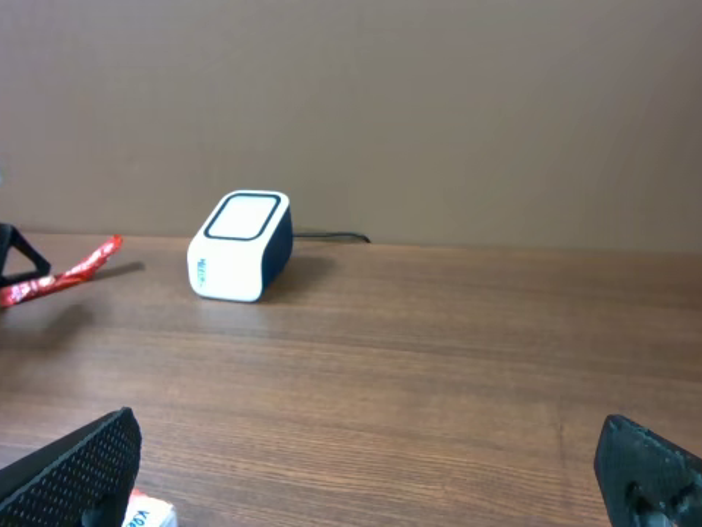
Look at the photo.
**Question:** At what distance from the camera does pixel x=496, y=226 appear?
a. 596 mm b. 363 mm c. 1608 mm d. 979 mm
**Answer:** a

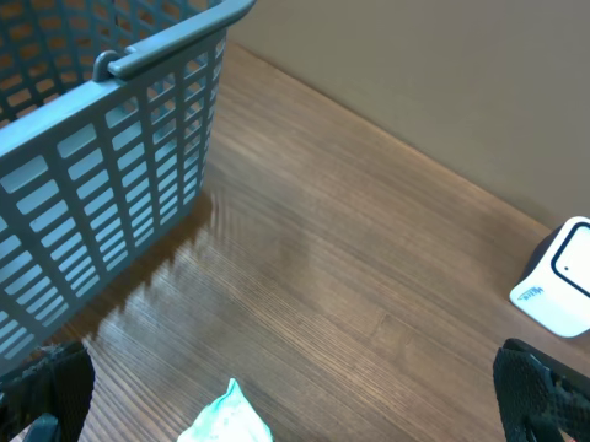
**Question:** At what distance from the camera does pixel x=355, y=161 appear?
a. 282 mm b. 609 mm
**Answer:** b

